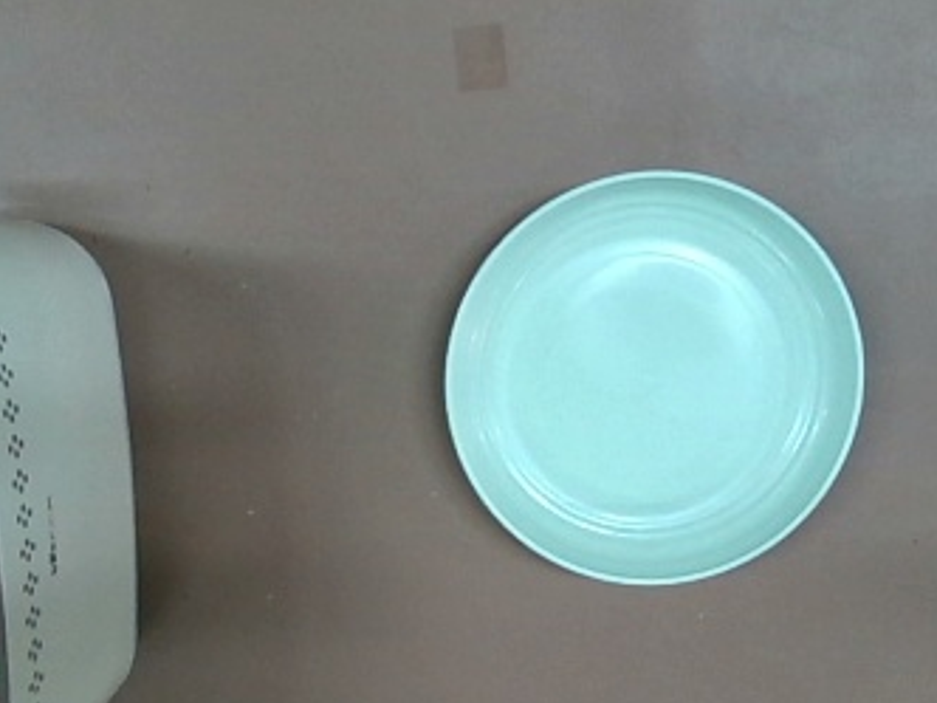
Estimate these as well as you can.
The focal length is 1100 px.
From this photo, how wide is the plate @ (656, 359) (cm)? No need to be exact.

20

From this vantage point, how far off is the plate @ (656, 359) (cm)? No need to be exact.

53

